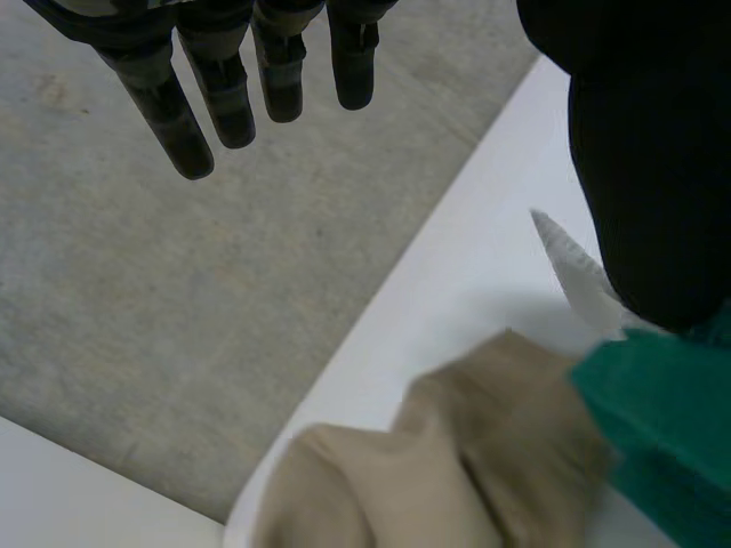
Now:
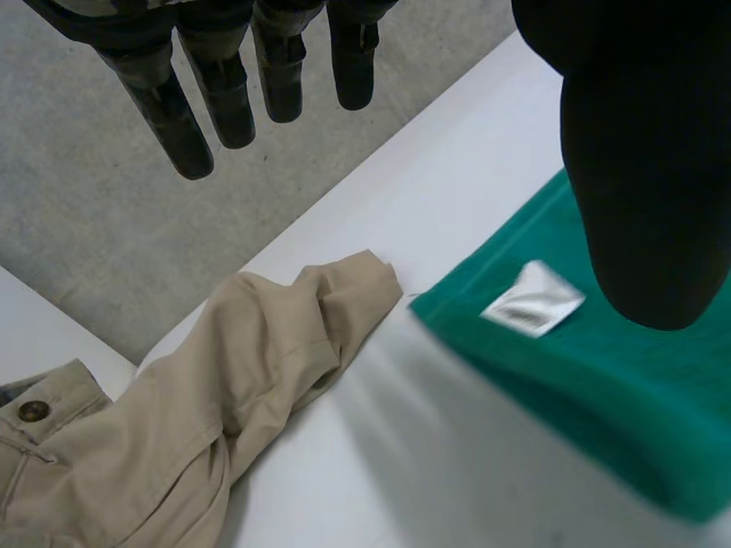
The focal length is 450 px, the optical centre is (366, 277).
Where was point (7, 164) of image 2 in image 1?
[37, 320]
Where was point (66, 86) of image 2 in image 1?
[82, 215]
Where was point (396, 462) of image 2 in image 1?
out of view
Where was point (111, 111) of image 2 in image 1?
[134, 229]
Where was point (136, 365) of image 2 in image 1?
[223, 524]
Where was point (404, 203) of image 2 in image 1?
[529, 240]
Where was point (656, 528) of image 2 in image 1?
out of view
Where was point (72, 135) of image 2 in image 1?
[98, 268]
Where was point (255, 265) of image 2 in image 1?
[337, 367]
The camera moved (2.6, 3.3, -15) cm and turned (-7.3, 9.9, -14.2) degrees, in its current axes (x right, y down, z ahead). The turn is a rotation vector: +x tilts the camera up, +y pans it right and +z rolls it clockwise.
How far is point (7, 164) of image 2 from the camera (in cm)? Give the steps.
In image 1: (37, 320)
Lens distortion: small
Without the rotation = (37, 320) rotated by (7.3, -9.9, 14.2) degrees = (-97, 158)
Parallax in x = -97 - 7 = -104 px
Pixels from centre = -97 - 366 = -463 px
Depth = (focal length * move right - pixels from centre * move ahead) / parallax = (450 * 2.6 - (-463) * (-15)) / (-104) = (1170 - 6945) / (-104) = -5775 / (-104) = 55.5 cm
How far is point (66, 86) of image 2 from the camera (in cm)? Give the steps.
In image 1: (82, 215)
Lens distortion: small
Without the rotation = (82, 215) rotated by (7.3, -9.9, 14.2) degrees = (-18, 51)
Parallax in x = -18 - 66 = -84 px
Pixels from centre = -18 - 366 = -384 px
Depth = (focal length * move right - pixels from centre * move ahead) / parallax = (450 * 2.6 - (-384) * (-15)) / (-84) = (1170 - 5760) / (-84) = -4590 / (-84) = 54.6 cm
